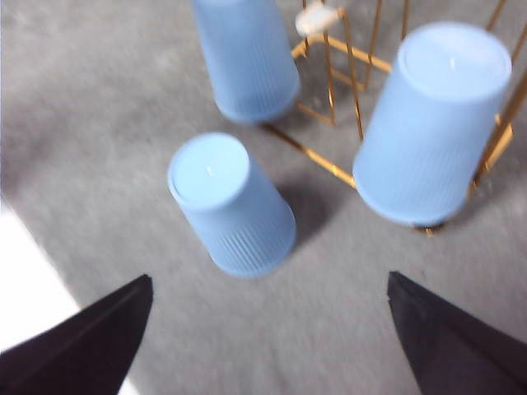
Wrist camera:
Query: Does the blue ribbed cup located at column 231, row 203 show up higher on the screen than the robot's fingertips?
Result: Yes.
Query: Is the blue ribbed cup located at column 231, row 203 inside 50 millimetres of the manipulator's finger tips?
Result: No.
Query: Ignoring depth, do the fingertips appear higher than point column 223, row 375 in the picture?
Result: Yes.
